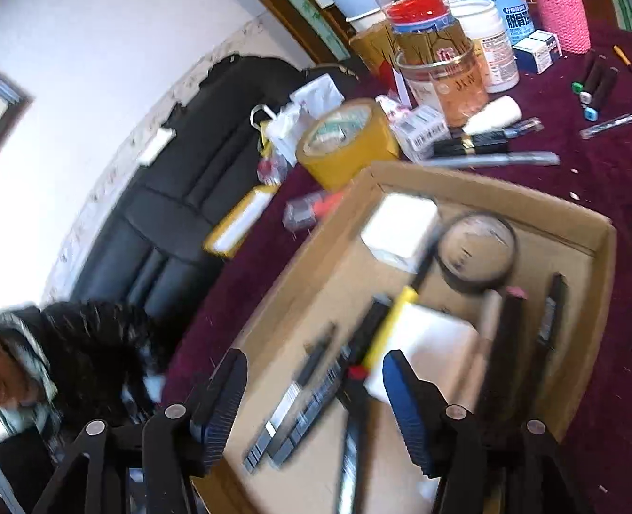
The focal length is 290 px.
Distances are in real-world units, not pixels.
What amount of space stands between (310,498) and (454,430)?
0.472ft

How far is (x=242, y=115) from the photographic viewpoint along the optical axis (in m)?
1.105

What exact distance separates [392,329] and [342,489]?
0.106 meters

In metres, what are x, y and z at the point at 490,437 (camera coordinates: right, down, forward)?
(0.051, 0.050, 0.060)

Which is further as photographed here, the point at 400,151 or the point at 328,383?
the point at 400,151

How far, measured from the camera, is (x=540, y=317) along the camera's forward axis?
5.12 inches

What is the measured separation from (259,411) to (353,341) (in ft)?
0.332

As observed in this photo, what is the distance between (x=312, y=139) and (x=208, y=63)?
1344mm

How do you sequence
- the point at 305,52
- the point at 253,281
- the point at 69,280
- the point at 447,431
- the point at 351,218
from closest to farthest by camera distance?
the point at 447,431, the point at 351,218, the point at 253,281, the point at 69,280, the point at 305,52

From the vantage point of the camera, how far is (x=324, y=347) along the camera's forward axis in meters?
0.205

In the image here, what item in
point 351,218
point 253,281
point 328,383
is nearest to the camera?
point 328,383

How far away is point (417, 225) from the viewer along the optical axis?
0.193 metres

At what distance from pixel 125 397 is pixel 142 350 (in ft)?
0.491

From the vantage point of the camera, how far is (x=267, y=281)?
0.296 meters

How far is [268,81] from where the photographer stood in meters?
1.155

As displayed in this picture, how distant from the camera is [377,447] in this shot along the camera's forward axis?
0.143 m

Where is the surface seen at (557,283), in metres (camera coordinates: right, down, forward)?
(0.144, 0.012, 0.127)

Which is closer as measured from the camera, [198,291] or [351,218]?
[351,218]

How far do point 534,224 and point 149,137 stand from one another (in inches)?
55.46

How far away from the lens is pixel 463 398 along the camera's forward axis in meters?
0.129

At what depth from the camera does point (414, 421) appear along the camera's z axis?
0.073m

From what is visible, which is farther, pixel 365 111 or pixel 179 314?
pixel 179 314

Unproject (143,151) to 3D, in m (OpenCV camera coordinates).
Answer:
(-0.773, -0.490, 1.080)
